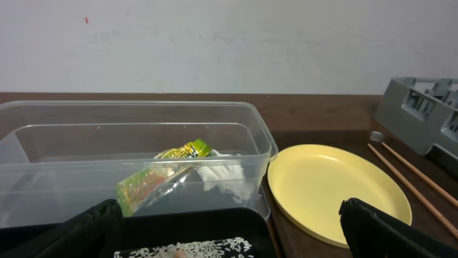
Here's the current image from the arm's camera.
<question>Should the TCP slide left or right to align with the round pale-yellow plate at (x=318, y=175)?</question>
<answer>Right, no doubt.</answer>
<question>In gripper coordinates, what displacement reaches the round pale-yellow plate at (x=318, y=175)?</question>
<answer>It's 13.6cm to the right, 14.9cm down and 21.9cm forward in the gripper's frame.</answer>
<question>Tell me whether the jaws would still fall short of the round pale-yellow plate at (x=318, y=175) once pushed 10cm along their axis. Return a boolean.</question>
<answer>True</answer>
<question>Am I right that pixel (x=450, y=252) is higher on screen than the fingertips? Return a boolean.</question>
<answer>False.</answer>
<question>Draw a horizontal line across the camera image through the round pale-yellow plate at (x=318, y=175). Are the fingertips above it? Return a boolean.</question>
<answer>False.</answer>
